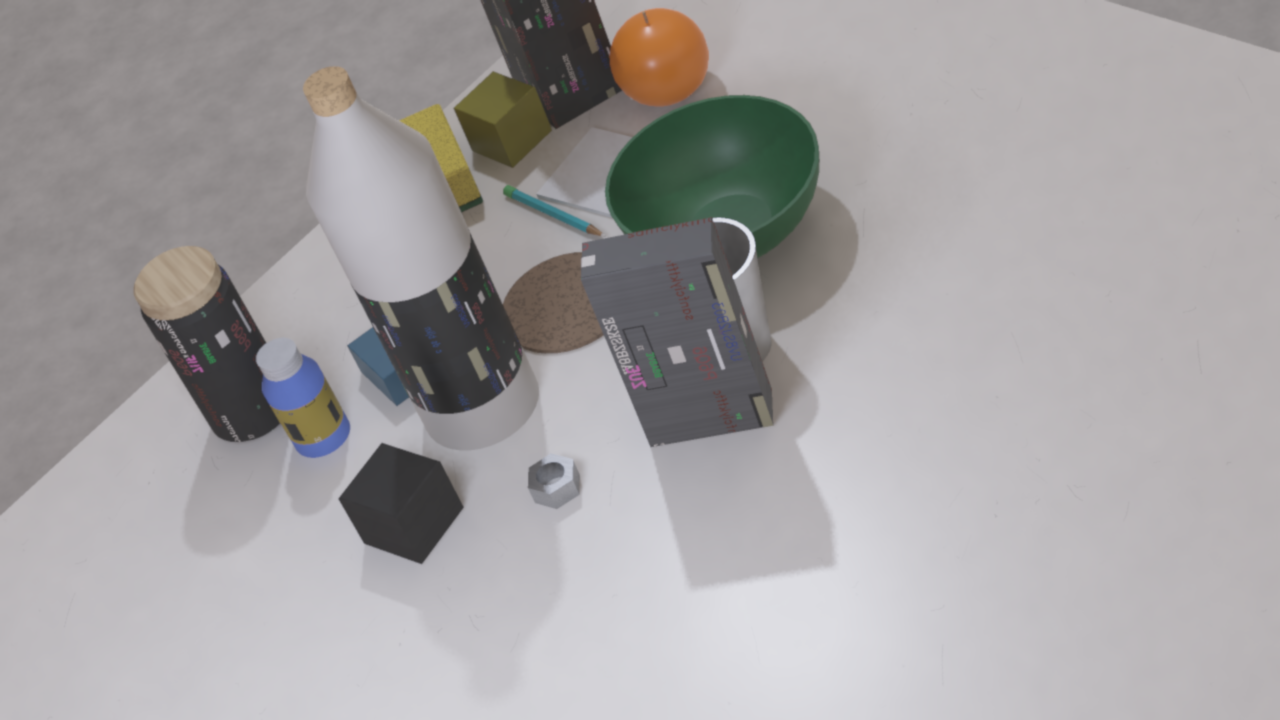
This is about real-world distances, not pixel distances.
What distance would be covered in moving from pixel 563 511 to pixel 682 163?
0.319 metres

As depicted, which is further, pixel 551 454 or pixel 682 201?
pixel 682 201

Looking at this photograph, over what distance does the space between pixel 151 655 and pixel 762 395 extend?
45.8 centimetres

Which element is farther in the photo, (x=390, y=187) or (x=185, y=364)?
(x=185, y=364)

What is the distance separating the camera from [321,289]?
180.2 cm

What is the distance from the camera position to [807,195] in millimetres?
1644

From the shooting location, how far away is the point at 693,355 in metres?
1.525

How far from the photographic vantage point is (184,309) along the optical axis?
1.606 meters

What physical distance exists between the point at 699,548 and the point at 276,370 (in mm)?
333

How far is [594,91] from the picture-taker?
72.98 inches

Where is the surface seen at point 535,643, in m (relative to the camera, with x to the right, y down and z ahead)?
(-0.068, 0.185, 1.503)

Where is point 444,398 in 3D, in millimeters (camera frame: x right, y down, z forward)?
(-136, 27, 1599)

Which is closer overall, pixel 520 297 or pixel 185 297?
pixel 185 297

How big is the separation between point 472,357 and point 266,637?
23.7 centimetres

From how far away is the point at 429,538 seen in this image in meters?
1.576

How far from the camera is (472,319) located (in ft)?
5.127

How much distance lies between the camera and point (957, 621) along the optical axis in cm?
142.4

